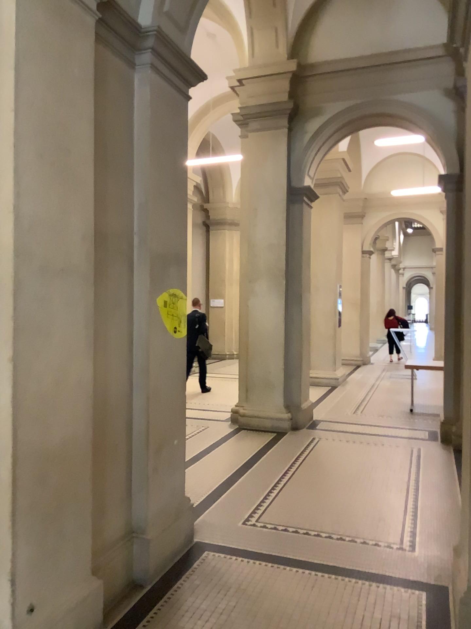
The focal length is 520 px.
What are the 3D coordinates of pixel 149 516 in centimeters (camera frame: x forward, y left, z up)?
(313, 51, -125)

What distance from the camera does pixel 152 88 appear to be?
10.3 feet

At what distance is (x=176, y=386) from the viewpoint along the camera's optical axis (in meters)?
3.46

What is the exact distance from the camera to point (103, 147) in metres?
2.76

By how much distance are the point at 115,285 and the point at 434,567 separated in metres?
2.62

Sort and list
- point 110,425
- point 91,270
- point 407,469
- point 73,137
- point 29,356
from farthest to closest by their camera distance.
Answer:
1. point 407,469
2. point 110,425
3. point 91,270
4. point 73,137
5. point 29,356

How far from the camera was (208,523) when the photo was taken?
386cm

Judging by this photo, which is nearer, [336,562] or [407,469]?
[336,562]

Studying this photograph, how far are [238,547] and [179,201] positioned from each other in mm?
2339

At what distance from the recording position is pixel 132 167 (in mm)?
3086

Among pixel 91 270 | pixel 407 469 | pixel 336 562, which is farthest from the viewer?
pixel 407 469

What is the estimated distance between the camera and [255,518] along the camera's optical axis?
3.96m

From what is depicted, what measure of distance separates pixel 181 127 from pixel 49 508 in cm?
241

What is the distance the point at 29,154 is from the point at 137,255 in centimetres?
107

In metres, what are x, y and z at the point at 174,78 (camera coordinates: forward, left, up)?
(3.31, 0.38, 1.45)

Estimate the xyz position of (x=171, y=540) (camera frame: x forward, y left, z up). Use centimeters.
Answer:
(333, 40, -149)

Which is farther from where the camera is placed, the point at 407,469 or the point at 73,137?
the point at 407,469

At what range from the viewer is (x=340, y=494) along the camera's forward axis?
4.42m

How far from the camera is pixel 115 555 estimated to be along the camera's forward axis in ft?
9.57

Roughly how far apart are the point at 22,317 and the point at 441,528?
10.8 ft

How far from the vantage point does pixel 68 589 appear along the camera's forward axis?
236 cm

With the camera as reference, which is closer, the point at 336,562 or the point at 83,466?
the point at 83,466

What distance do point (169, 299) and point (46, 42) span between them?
161 centimetres
